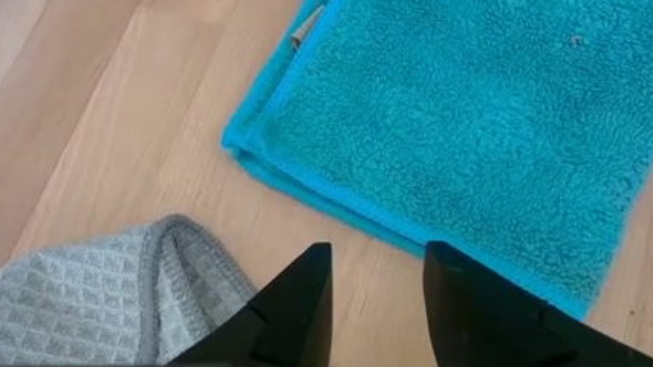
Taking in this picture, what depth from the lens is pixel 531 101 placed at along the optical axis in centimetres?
18.1

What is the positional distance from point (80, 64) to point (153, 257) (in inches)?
4.43

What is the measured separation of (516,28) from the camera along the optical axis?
7.59 inches

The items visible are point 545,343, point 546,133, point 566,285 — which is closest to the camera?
point 545,343

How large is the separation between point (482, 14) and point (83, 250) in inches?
6.94

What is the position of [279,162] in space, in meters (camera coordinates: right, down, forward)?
(-0.017, -0.008, 0.183)

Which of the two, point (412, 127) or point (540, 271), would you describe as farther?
point (412, 127)

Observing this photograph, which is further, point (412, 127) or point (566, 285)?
point (412, 127)

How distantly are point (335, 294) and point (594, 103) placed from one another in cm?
11.5

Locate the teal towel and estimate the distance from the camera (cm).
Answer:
[487,89], 18.6 cm

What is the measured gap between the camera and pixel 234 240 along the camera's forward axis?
19.4 cm

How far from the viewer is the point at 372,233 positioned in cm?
18.6

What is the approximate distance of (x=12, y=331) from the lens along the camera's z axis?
0.164m

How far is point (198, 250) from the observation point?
0.625 ft

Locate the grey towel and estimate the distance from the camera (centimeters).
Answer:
(68,321), 17.2 centimeters

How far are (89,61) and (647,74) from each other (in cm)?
23.1

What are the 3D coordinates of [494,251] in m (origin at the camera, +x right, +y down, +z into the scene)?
(0.056, 0.022, 0.163)

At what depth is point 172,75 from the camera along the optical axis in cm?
22.2

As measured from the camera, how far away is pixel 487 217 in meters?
0.168
